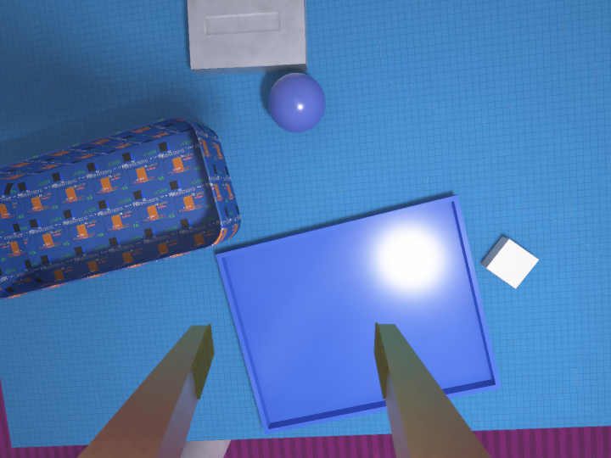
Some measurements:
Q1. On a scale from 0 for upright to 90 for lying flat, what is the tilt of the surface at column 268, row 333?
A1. About 90°.

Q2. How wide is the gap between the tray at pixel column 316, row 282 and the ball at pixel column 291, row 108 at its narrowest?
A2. About 11.7 cm.

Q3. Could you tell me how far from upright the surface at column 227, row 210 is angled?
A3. About 0°.

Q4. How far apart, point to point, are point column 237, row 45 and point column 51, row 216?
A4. About 33.2 cm.

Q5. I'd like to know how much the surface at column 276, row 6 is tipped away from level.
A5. About 0°.

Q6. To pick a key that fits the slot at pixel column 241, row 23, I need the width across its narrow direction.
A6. About 2.1 cm.

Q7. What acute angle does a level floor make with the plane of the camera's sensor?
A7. About 8°.

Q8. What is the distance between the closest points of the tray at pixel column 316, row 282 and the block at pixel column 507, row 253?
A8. About 1.2 cm.

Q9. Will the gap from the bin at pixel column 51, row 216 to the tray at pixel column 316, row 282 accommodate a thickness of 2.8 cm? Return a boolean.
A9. False

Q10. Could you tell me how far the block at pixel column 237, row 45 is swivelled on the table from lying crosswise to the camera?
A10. About 2°.

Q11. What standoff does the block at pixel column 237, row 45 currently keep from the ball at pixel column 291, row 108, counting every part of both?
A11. About 1.2 cm.

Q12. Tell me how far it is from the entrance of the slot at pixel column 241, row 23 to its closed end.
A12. About 0.7 cm.

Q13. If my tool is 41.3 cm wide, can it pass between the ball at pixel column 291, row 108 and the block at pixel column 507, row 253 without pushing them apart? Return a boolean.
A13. False

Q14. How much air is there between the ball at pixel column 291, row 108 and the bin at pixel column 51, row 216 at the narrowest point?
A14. About 7.5 cm.

